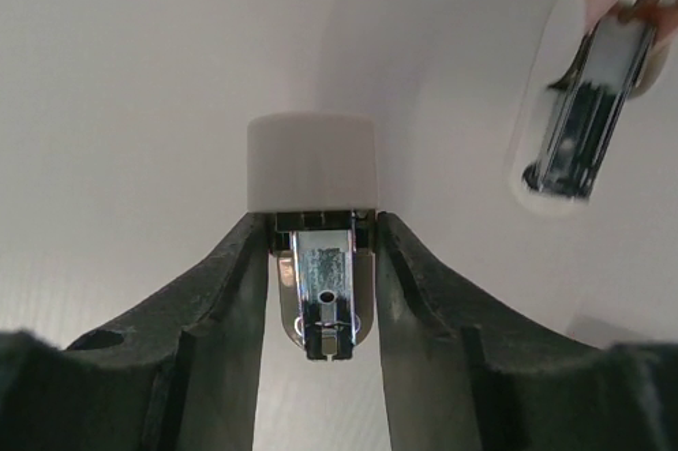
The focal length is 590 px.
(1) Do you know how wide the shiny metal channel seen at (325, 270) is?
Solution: 14 mm or so.
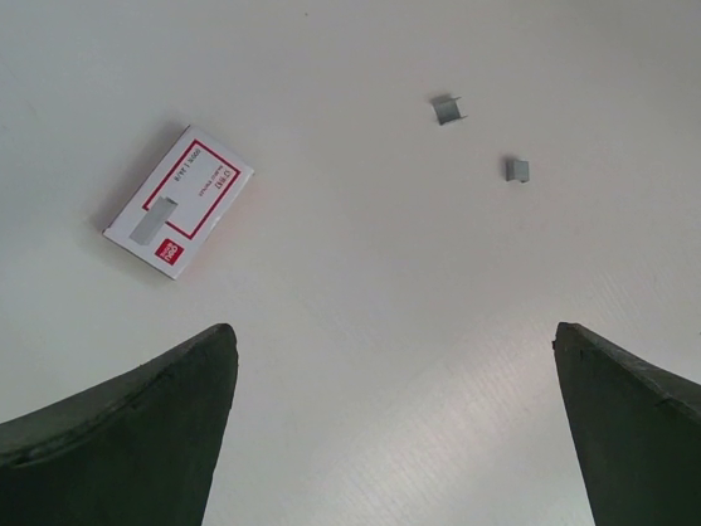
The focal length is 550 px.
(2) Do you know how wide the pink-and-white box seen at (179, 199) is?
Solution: 38 mm or so.
